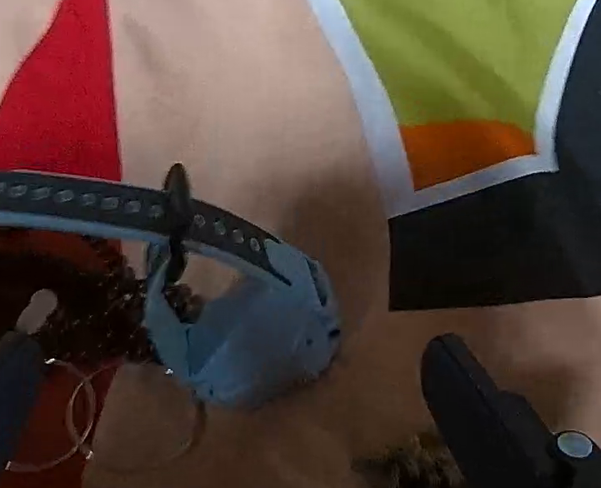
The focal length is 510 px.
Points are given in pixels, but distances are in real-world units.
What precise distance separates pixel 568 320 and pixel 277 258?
0.094 metres

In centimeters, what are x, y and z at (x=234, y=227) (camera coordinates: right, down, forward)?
(-1.7, -0.4, 13.2)

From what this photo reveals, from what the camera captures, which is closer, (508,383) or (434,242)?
(508,383)

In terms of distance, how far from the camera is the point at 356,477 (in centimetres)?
13.5

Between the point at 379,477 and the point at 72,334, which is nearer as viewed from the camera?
the point at 379,477

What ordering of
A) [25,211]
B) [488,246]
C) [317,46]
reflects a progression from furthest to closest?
[317,46], [488,246], [25,211]

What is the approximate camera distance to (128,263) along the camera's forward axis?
0.614 ft

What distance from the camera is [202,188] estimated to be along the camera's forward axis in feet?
0.627

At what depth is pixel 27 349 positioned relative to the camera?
96 mm

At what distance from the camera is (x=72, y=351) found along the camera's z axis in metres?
0.171

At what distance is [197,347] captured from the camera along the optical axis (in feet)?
0.513

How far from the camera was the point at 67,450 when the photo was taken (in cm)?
14.6

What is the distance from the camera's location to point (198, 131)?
195 mm

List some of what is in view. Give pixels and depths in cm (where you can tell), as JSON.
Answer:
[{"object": "hoop rings", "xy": [75, 411]}, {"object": "blue watch", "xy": [258, 336], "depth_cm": 14.9}]

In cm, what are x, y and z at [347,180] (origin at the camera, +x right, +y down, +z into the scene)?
(1.7, -2.2, 18.0)

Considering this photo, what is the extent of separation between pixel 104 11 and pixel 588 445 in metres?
0.243

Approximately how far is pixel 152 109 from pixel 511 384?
0.558ft

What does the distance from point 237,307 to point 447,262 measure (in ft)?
0.229
